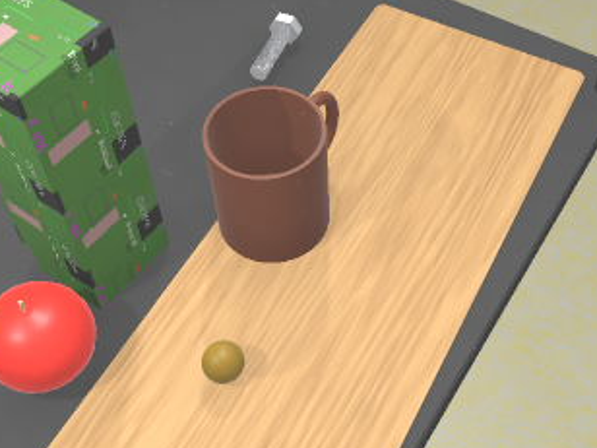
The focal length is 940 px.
Please report the distance between the lens and the mug at (264, 148). Give it in cm. Roughly is fine. Number only. 73
What is the Euclidean distance between the mug at (264, 148) and the bolt at (276, 43) (cm)? Roughly is fine. Number only. 14
Find the difference in distance from the camera, the bolt at (276, 43) versus the ball at (223, 361). Give it in cm. Roughly is fine. Number only. 19
distance camera the box at (57, 138)
Give it in cm. Roughly is fine. Number only. 56
Pixel (181, 225) and pixel (97, 123): which of them is farther from the lens? pixel (181, 225)
Tell me how far into the scene pixel (41, 105) sits, measured from the camera. Give it in cm. Roughly is fine. Number only. 54
How distant is the box at (57, 138) from pixel (41, 105) (cm)? Roughly is fine. Number only. 3
What's the distance to pixel (266, 144) from the camera position (cm)? Roughly is fine. Number only. 73
